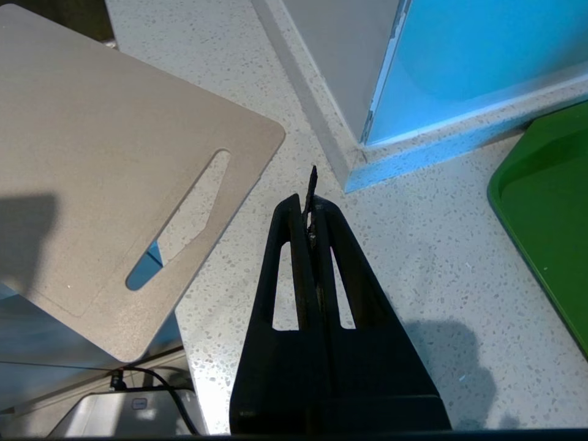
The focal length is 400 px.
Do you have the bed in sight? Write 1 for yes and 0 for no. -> 0
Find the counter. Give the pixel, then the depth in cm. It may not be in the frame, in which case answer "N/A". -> (416, 257), 34.8 cm
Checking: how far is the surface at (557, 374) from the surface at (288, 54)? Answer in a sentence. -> Measured point to point, the surface at (557, 374) and the surface at (288, 54) are 36.2 cm apart.
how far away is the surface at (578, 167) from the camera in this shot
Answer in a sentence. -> The distance from the camera to the surface at (578, 167) comes out to 37.9 cm.
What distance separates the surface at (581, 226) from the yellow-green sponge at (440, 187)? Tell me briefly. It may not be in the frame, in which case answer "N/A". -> N/A
